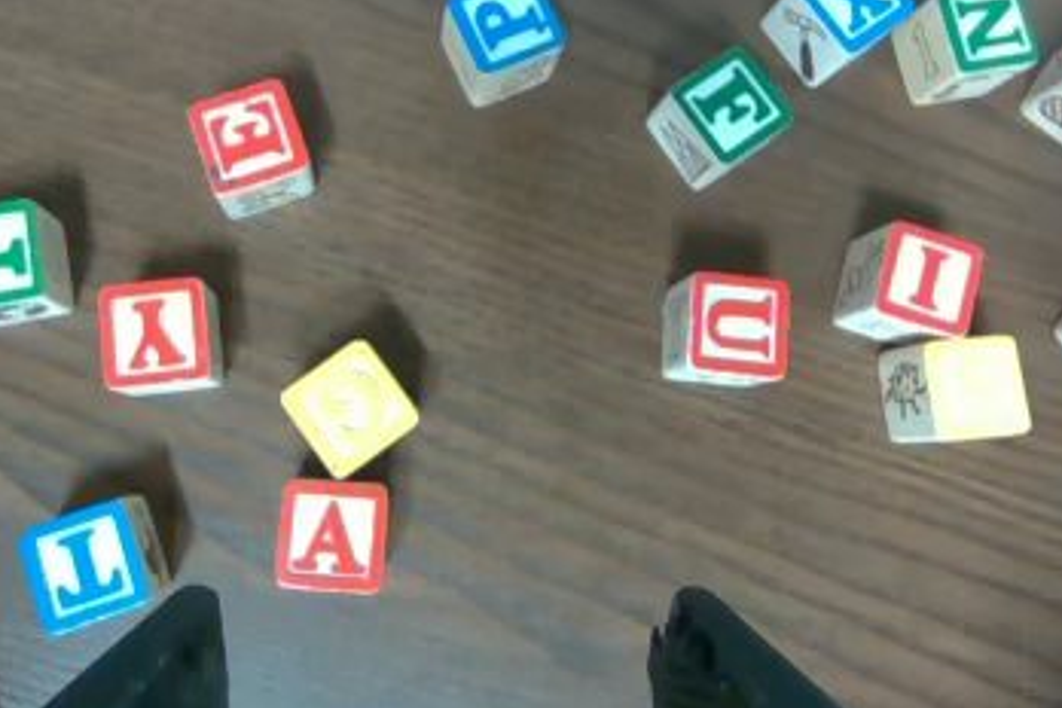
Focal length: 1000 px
the yellow cube at (349, 404) width estimate: 3cm
the yellow cube at (349, 404)–the blue-lettered cube at (843, 4) distance: 20cm
the blue-lettered cube at (843, 4) depth value: 32cm
estimated depth of the yellow cube at (349, 404): 29cm
